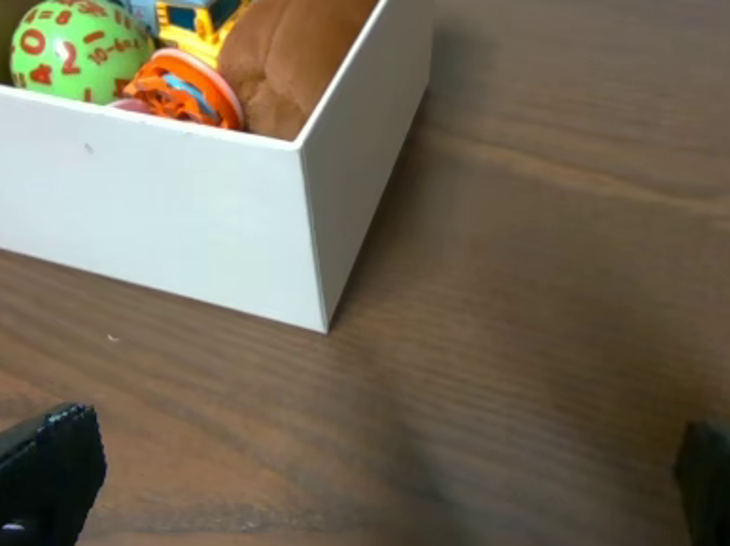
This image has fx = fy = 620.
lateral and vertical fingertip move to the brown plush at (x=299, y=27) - 3.7 centimeters left, then 4.4 centimeters up
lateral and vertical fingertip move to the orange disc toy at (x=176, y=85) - 9.0 centimeters left, then 2.1 centimeters up
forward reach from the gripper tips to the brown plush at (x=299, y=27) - 20.1 centimeters
